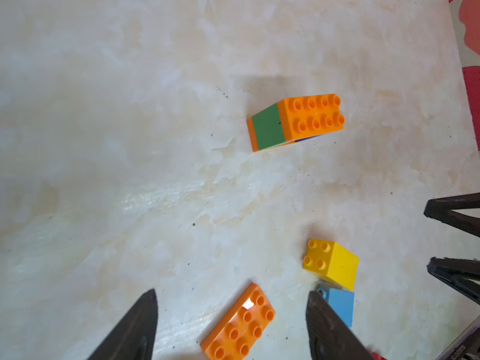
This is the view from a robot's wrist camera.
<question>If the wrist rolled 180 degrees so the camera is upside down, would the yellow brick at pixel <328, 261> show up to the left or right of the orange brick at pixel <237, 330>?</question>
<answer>left</answer>
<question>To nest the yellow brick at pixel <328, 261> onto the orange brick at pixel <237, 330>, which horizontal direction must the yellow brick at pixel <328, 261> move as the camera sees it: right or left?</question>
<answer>left</answer>
